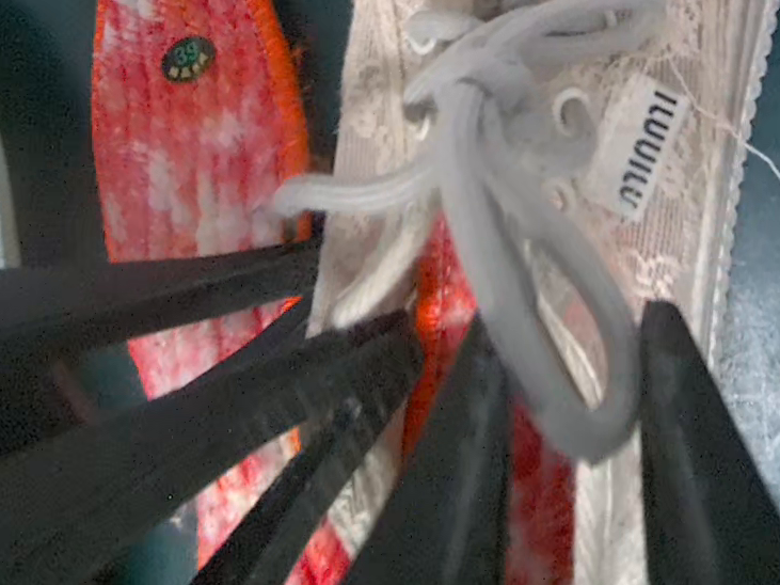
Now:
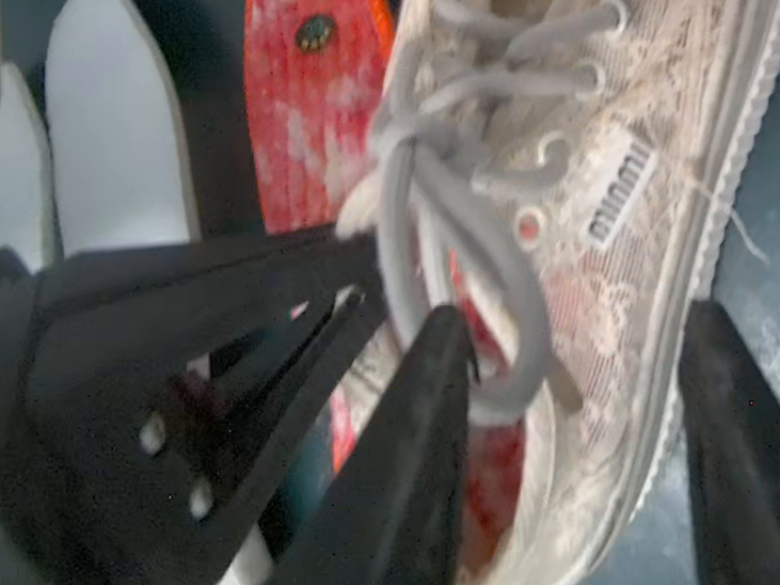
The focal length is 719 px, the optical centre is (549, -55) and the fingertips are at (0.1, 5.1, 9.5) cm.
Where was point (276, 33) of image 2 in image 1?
[136, 58]
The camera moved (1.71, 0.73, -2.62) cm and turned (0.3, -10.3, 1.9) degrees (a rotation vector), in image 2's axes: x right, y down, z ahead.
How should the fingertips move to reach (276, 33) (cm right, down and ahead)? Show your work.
Same point in image 1: (136, 58)
Lens distortion: small
Corrected for the turn = (136, 58) rotated by (-0.3, 10.3, -1.9) degrees = (297, 63)
Parallax in y = 63 − 33 = 30 px
Pixels from centre = 63 − (-55) = 118 px
Depth = (focal length × move down − pixels from centre × move ahead) ÷ parallax = (719 × 0.73 − 118 × (-2.62)) ÷ 30 = (524.87 − (-309.16)) ÷ 30 = 834.03 ÷ 30 = 27.8 cm
Right of the camera ≈ -10.6 cm
Down from the camera ≈ 3.2 cm
From the fingertips = (right, down, depth) − fingertips = (-10.6, 3.2, 27.8) − (0.1, 5.1, 9.5) = (-10.7, -1.9, 18.3) cm
Would closing now pinch that exact spot? no
